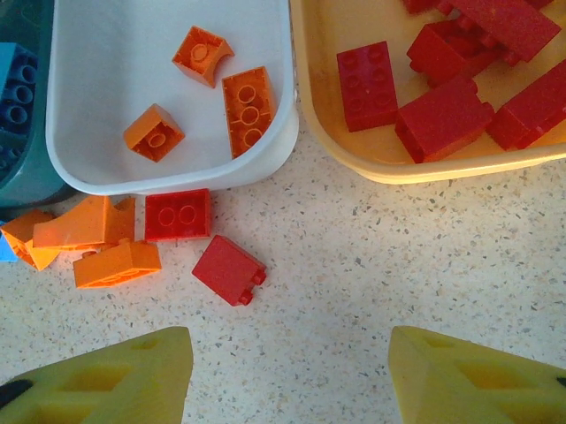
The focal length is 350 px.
In the photo, the yellow tub at x=329, y=26 appears, relative to the white plastic tub at x=115, y=48, more to the right.
To reach the red two-stud brick at x=364, y=66, the white plastic tub at x=115, y=48 would have to move horizontally in the image, toward the right.
